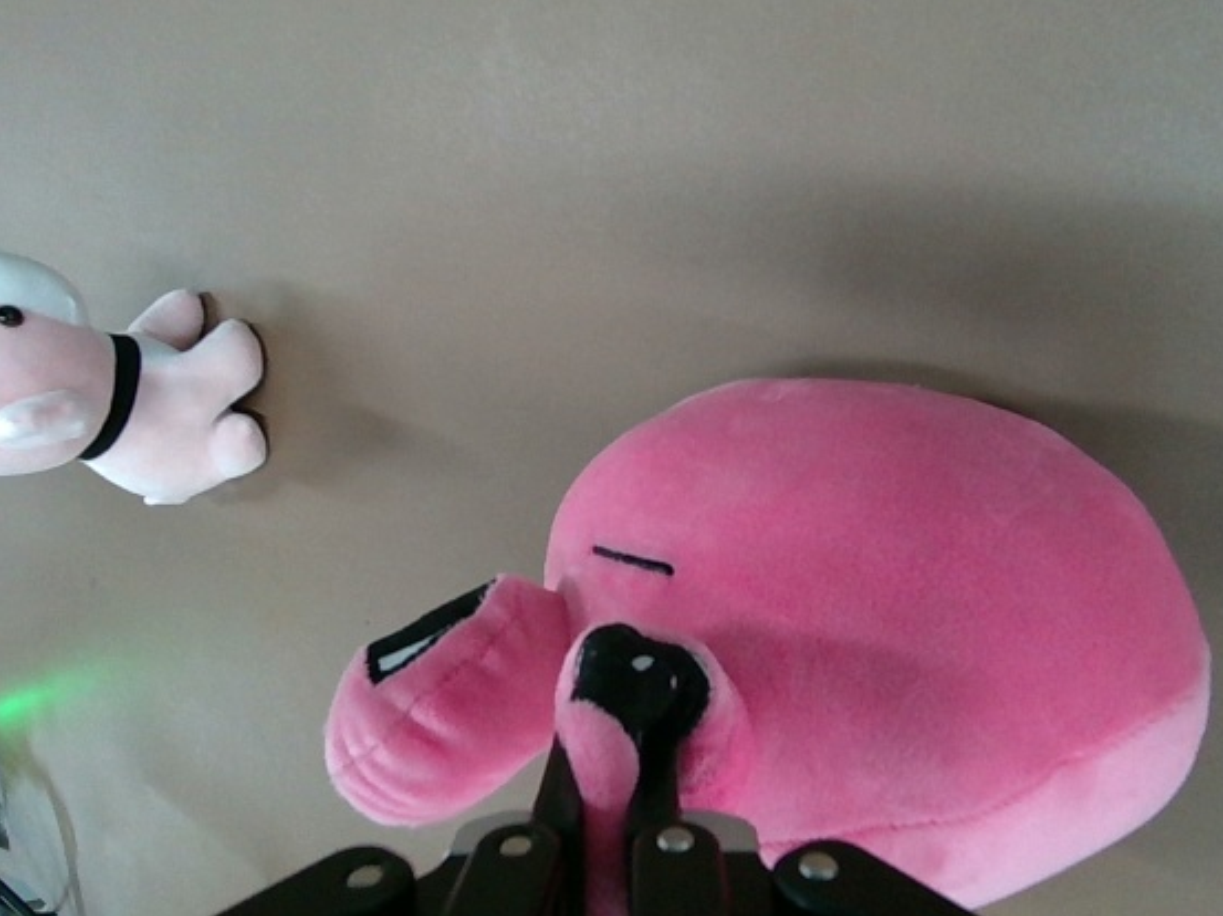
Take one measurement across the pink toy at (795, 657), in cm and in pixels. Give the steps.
True span ≈ 19.4 cm
Opposite edges: (329, 760), (1178, 574)
Span in the image = sqrt((1178 - 329)^2 + (760 - 574)^2) = 869 px
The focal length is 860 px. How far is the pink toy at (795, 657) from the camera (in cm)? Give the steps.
Distance from the camera = focal length * true span / span in the image = 860 * 19.4 / 869 = 19.2 cm
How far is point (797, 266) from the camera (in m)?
0.316
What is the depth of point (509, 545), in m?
0.432
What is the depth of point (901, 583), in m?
0.191
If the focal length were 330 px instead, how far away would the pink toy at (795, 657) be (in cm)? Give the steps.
Distance from the camera = focal length * true span / span in the image = 330 * 19.4 / 869 = 7.4 cm
